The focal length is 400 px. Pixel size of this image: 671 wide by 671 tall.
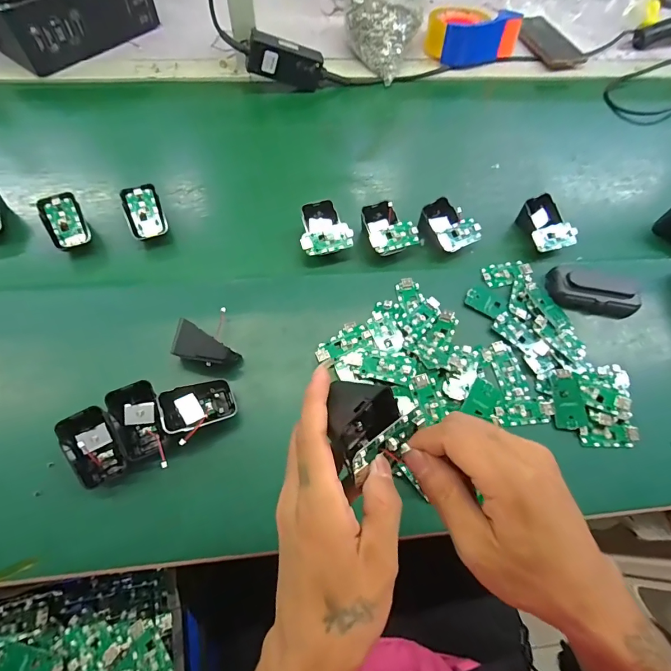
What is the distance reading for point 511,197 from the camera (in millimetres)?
592

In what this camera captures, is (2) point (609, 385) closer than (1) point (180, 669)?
No

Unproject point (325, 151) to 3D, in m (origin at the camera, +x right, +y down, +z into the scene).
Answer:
(-0.017, -0.323, 0.704)

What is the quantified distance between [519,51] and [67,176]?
82.0 cm

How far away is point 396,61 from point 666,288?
1.809 ft

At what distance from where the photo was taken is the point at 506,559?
20.3 cm

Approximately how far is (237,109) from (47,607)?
2.413 feet

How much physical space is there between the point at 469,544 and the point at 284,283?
356 millimetres

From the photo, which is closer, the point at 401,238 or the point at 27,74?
the point at 401,238

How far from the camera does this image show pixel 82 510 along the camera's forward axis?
14.78 inches

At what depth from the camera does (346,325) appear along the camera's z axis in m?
0.463

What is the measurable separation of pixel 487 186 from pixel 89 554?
2.196 ft

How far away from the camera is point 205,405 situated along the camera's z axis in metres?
0.408

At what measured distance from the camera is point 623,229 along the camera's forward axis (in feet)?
1.886

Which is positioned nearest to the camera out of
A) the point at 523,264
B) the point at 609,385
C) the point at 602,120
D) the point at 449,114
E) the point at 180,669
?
the point at 180,669

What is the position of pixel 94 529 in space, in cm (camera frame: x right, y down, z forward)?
(-22.2, 17.9, 37.1)

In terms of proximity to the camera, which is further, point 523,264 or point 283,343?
point 523,264

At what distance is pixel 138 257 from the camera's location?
1.714 feet

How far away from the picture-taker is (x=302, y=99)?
2.249 feet

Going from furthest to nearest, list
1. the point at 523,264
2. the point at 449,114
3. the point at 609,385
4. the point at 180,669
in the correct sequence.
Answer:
the point at 449,114
the point at 523,264
the point at 609,385
the point at 180,669

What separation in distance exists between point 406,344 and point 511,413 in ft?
0.446

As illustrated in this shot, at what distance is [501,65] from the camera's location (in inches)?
28.81

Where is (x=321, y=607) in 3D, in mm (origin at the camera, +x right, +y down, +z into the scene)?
(-7, 131, 194)
